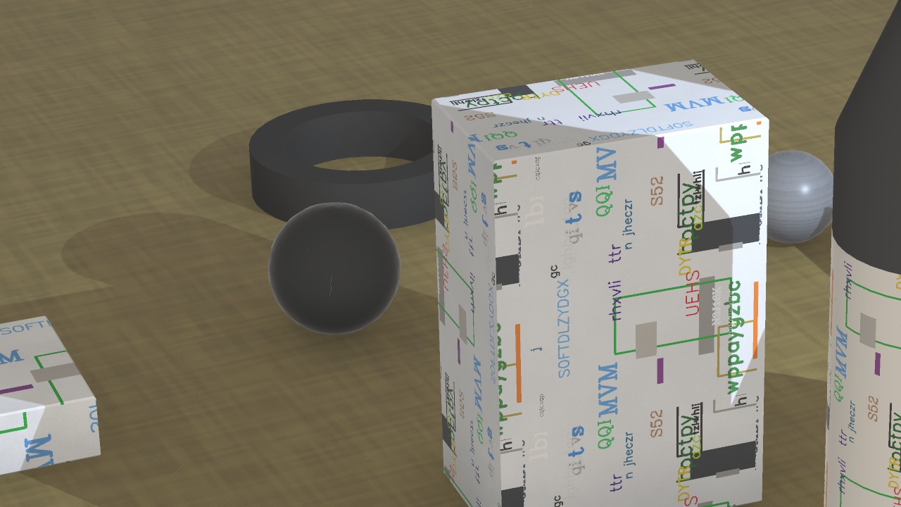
**Please tell me the depth of the ball at pixel (334, 268) as seen from the camera. Answer in mm.**
1199 mm

**Is the point at (158, 10) more distant from the camera than 1200 mm? Write 1 for yes and 0 for no.**
1

**how far apart the ball at pixel (334, 268) and the point at (669, 414)
Answer in mm.**
198 mm

**Work out how far the box at pixel (602, 291) is from the camera's viewpoint. Answer in mm.**
1030 mm

**Compute the depth of the point at (495, 493) in camera coordinates. Answer in mm.**
1056 mm

**Which is nearer to the camera, would you say: the point at (669, 414) or the point at (839, 101)?**
the point at (669, 414)

